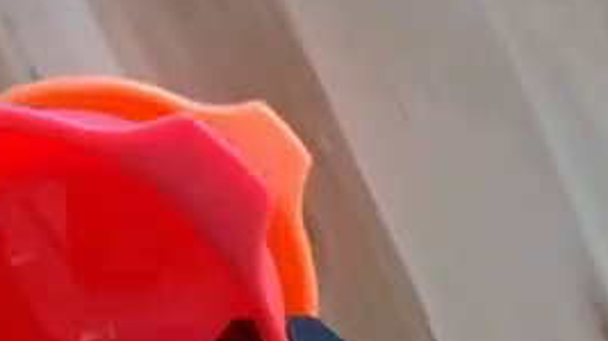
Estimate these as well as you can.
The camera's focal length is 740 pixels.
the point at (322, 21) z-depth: 7.3 inches
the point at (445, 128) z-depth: 7.5 inches
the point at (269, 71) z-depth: 7.3 inches
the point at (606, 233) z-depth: 7.7 inches
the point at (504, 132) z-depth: 7.5 inches
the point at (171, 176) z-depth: 3.5 inches
